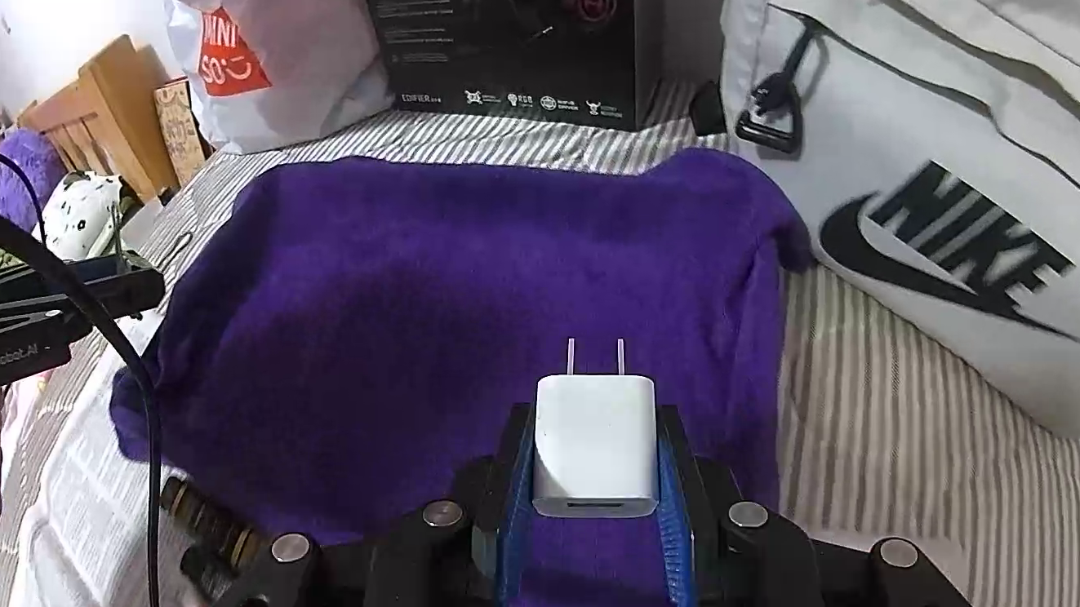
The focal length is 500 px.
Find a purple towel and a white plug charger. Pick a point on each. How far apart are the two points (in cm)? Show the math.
Purple towel: pixel (464, 307), depth ≈ 25.1 cm
White plug charger: pixel (596, 444), depth ≈ 10.2 cm
Offset across the image ≈ 7.2 cm
Depth offset = 25.1 - 10.2 = 14.9 cm
Total distance = sqrt(offset across the image^2 + depth offset^2) = sqrt(7.2^2 + 14.9^2) = 16.5 cm
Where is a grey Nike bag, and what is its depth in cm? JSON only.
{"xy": [976, 192], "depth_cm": 16.2}
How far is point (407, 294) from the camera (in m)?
0.258
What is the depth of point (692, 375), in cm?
21.7
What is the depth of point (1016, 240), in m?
0.154
